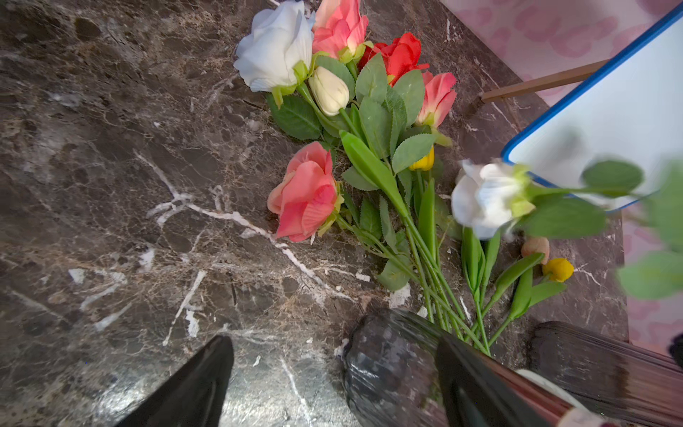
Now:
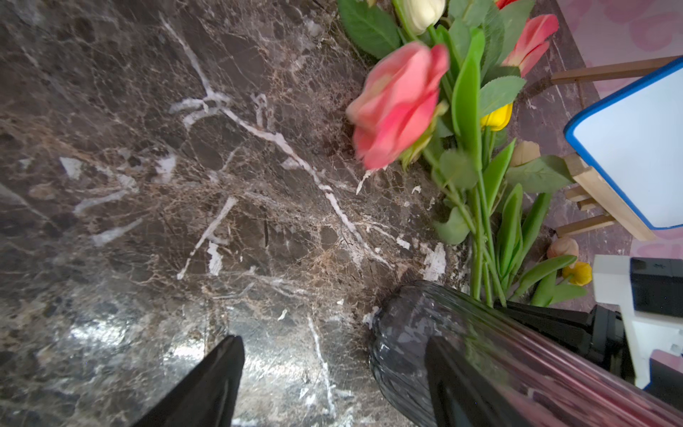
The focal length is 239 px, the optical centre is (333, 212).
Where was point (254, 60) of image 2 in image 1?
[209, 162]
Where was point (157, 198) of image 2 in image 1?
[142, 284]
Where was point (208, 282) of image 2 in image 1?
[189, 344]
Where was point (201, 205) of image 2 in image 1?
[177, 282]
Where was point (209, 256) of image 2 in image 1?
[188, 322]
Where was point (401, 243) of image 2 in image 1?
[360, 277]
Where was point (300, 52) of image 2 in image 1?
[245, 146]
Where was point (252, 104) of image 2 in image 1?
[211, 194]
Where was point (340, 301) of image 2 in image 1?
[310, 340]
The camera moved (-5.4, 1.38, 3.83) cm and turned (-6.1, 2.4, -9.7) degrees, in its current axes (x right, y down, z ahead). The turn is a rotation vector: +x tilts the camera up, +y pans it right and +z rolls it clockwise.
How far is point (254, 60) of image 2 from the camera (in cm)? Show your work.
Same point in image 1: (209, 162)
Lens distortion: small, but non-square pixels can throw off triangulation
Estimated depth ≈ 15.9 cm
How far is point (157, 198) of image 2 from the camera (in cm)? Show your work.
Same point in image 1: (142, 284)
Lens distortion: small
Corrected for the turn = (142, 284) rotated by (6.1, -2.4, 9.7) degrees = (121, 225)
Shift in x = 121 - 157 = -36 px
Pixels from centre = 121 - 333 = -212 px
Depth = (focal length * move right - pixels from centre * move ahead) / shift = (239 * (-5.4) - (-212) * 3.83) / (-36) = (-1290.6 - (-811.96)) / (-36) = -478.64 / (-36) = 13.3 cm
